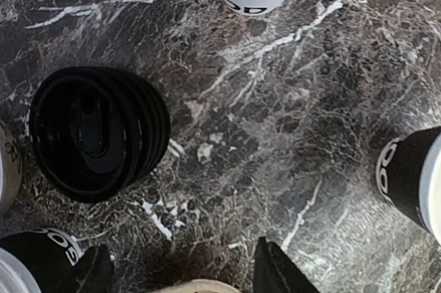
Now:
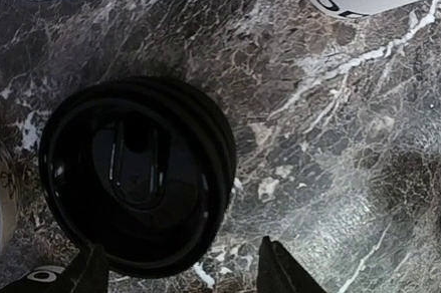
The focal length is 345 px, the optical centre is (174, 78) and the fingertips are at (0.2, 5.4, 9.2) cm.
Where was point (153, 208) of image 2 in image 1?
[101, 155]
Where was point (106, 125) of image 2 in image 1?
[73, 103]
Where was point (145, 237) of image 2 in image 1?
[98, 176]
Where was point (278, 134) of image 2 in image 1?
[208, 109]
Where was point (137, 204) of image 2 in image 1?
[90, 152]
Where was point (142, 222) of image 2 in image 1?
[97, 167]
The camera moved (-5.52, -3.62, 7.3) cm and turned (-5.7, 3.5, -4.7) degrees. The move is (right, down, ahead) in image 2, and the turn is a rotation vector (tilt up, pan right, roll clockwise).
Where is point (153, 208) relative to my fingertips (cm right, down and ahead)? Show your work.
Same point in image 1: (101, 155)
Lens distortion: small
Corrected for the turn = (101, 155) rotated by (5.7, -3.5, 4.7) degrees = (75, 114)
Parallax in y = 114 - 208 = -94 px
Pixels from centre = 114 - 78 = 36 px
Depth = (focal length * move down - pixels from centre * move ahead) / parallax = (345 * (-3.62) - 36 * 7.3) / (-94) = (-1248.9 - 262.8) / (-94) = -1511.7 / (-94) = 16.1 cm
Right of the camera ~ -1.0 cm
Down from the camera ~ 6.4 cm
From the fingertips = (right, down, depth) - fingertips = (-1.0, 6.4, 16.1) - (0.2, 5.4, 9.2) = (-1.2, 1.0, 6.9) cm
Between the fingers? no
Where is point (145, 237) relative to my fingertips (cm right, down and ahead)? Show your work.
Same point in image 1: (98, 176)
Lens distortion: noticeable, but triangulation still works here
Corrected for the turn = (98, 176) rotated by (5.7, -3.5, 4.7) degrees = (71, 134)
Parallax in y = 134 - 237 = -103 px
Pixels from centre = 134 - 78 = 56 px
Depth = (focal length * move down - pixels from centre * move ahead) / parallax = (345 * (-3.62) - 56 * 7.3) / (-103) = (-1248.9 - 408.8) / (-103) = -1657.7 / (-103) = 16.1 cm
Right of the camera ~ -1.5 cm
Down from the camera ~ 8.0 cm
From the fingertips = (right, down, depth) - fingertips = (-1.5, 8.0, 16.1) - (0.2, 5.4, 9.2) = (-1.7, 2.6, 6.9) cm
Between the fingers? no
